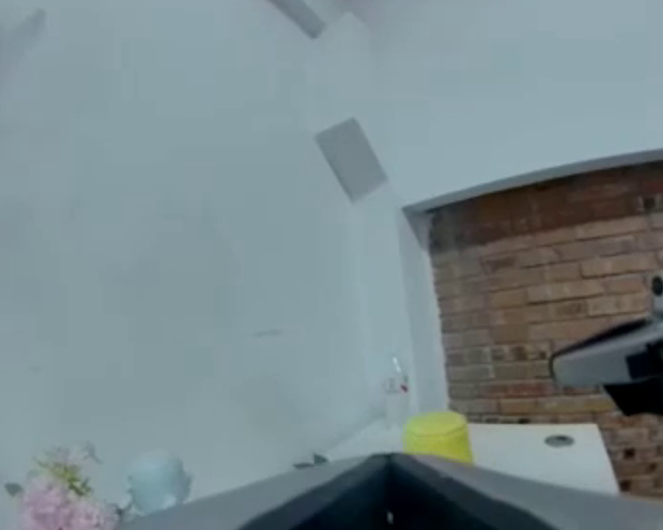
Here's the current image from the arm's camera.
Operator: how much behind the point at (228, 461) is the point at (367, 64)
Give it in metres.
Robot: 0.465
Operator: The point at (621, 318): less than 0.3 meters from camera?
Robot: Nope.
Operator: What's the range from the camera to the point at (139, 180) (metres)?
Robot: 0.455
